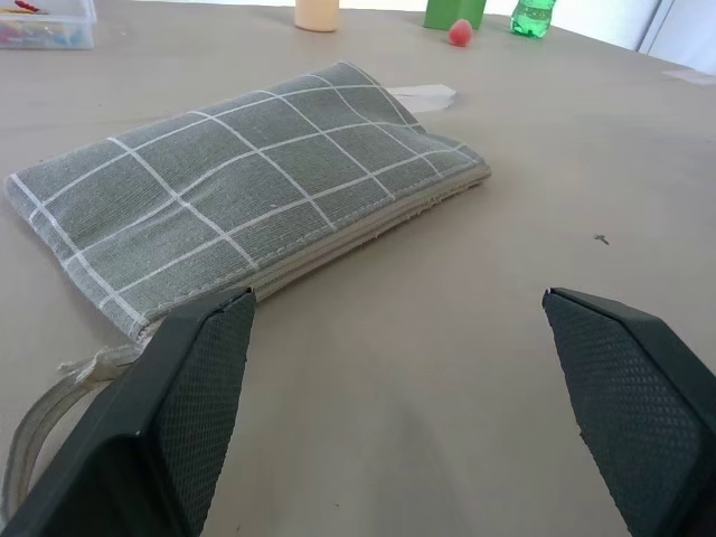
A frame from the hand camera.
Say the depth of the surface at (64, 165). ~0.198 m
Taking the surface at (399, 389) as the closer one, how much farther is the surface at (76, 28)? ~0.250 m
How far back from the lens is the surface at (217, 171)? ~0.195 m
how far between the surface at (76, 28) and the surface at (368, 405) ~0.457 m
